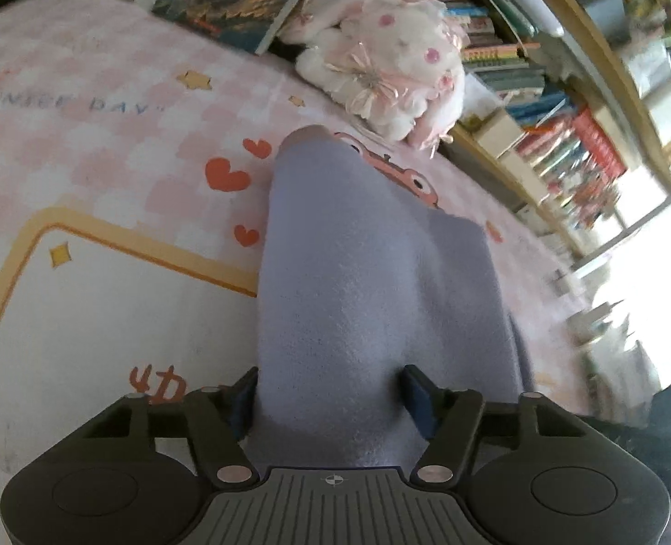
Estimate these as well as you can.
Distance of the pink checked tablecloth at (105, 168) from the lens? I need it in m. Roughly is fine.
0.17 metres
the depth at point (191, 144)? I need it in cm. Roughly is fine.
21 centimetres
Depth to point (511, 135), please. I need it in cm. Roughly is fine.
46 centimetres
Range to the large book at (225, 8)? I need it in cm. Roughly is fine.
28 centimetres
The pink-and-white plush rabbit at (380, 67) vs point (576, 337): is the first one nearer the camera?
yes
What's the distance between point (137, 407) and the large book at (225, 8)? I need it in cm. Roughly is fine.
39 centimetres
